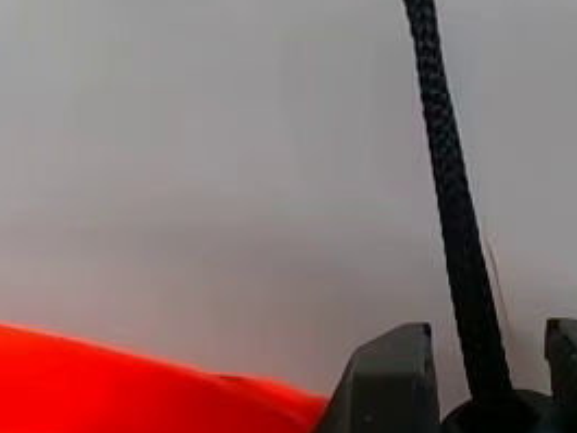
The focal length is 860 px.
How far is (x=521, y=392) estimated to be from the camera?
8.2 centimetres

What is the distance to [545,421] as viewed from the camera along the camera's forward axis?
7.7 centimetres

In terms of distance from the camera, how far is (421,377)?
74mm

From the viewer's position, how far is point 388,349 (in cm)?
8.1

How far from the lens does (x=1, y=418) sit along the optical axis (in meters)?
0.125

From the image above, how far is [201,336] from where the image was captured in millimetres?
124

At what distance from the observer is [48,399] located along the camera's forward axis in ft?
0.407
